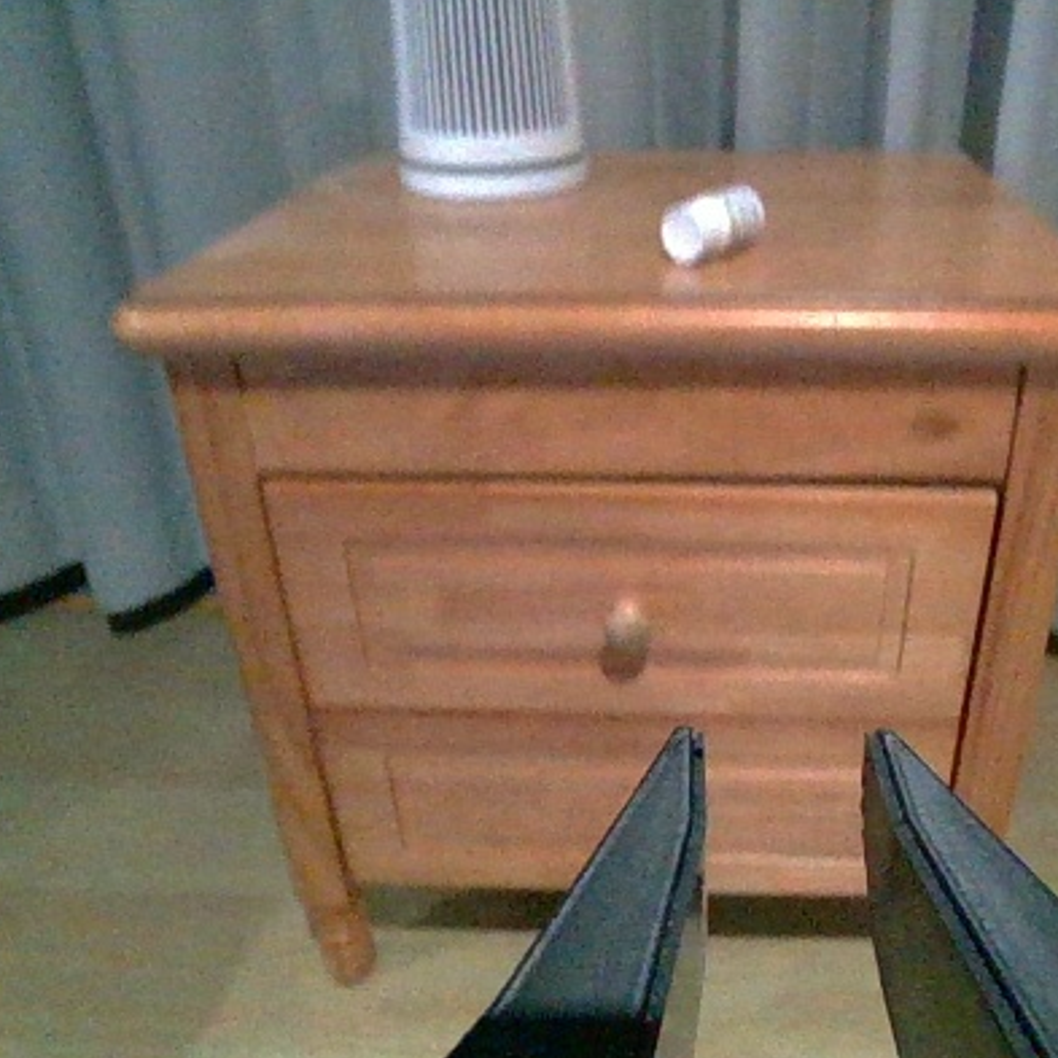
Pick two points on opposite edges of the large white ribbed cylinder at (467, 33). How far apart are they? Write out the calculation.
Real size ~ 11.0 cm
Opposite edges: (395, 38), (569, 27)
Size in the image = sqrt((569 - 395)**2 + (38 - 27)**2) = 174 px
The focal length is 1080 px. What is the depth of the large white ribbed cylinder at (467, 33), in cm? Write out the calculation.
Depth = focal length * real size / size in the image = 1080 * 11.0 / 174 = 68.3 cm
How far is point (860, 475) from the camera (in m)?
0.547
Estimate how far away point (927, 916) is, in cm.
7.9
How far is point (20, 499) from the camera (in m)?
1.132
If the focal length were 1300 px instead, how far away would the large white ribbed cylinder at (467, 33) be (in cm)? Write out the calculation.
Depth = focal length * real size / size in the image = 1300 * 11.0 / 174 = 82.2 cm
